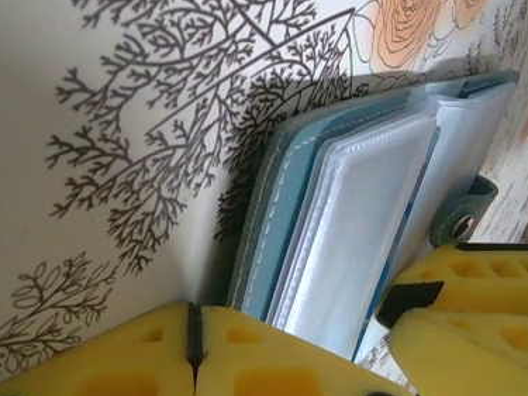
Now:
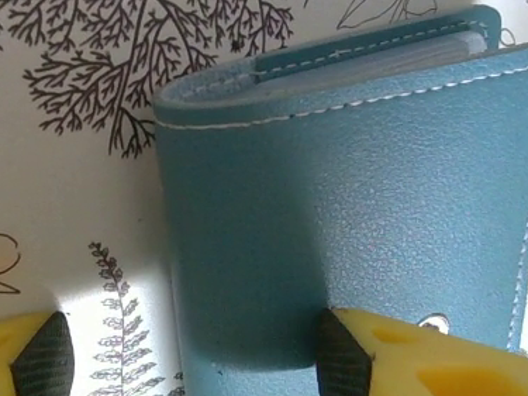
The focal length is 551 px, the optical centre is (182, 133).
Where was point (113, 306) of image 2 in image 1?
hidden
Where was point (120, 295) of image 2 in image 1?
hidden
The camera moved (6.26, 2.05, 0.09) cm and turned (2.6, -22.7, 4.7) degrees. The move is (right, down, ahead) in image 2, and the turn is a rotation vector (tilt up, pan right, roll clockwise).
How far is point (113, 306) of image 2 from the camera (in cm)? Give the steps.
Match in image 1: hidden, so can't triangulate
Depth by eye ≈ 9.7 cm
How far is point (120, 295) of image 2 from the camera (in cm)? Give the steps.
Match in image 1: hidden, so can't triangulate
Depth by eye ≈ 9.7 cm
